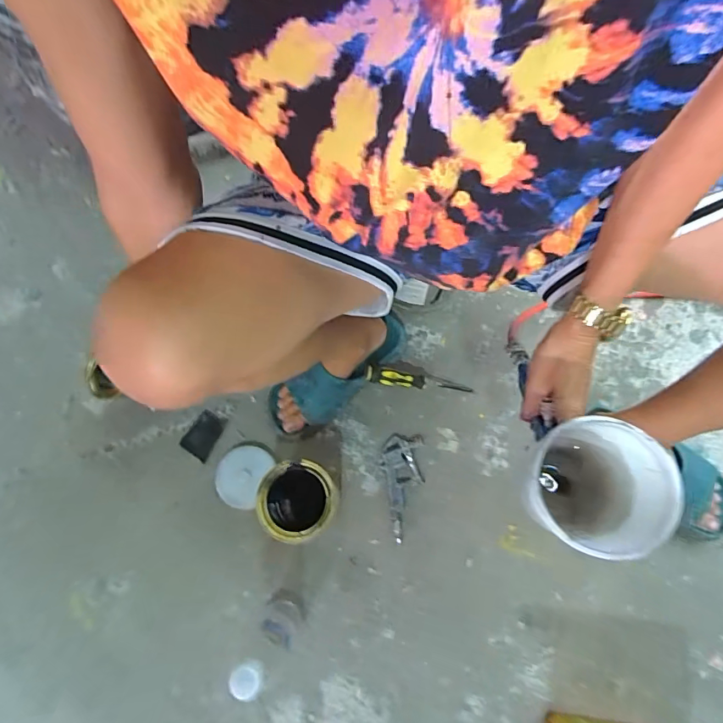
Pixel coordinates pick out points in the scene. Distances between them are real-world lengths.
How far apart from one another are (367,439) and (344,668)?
0.334 meters

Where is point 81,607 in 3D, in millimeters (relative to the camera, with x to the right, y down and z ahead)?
(-422, 371, 656)

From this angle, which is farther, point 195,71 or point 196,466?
point 196,466

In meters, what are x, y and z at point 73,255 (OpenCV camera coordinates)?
(-0.542, -0.200, 0.820)

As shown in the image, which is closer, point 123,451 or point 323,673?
point 323,673

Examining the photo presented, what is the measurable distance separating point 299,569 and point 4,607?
0.439 metres

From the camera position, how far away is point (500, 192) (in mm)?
271

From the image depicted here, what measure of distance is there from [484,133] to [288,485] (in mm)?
664

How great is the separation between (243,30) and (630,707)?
2.841 feet

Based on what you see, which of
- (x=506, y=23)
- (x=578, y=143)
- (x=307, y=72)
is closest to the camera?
(x=506, y=23)

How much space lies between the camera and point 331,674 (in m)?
0.636

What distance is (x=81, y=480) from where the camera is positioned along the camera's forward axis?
2.342 feet

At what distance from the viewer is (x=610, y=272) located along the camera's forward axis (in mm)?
379

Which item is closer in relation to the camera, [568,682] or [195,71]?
[195,71]

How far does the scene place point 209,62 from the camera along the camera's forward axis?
21.1 centimetres

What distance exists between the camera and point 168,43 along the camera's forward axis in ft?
0.691

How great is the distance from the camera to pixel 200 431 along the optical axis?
2.382 feet

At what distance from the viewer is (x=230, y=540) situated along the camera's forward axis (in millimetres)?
696

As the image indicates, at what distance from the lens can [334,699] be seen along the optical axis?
0.627m

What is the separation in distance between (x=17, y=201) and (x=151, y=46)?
84.5 cm

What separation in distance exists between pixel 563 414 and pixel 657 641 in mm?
467

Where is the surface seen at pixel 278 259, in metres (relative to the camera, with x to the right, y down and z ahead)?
(-0.067, -0.082, 0.351)

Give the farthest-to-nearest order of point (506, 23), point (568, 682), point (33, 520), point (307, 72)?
point (33, 520)
point (568, 682)
point (307, 72)
point (506, 23)
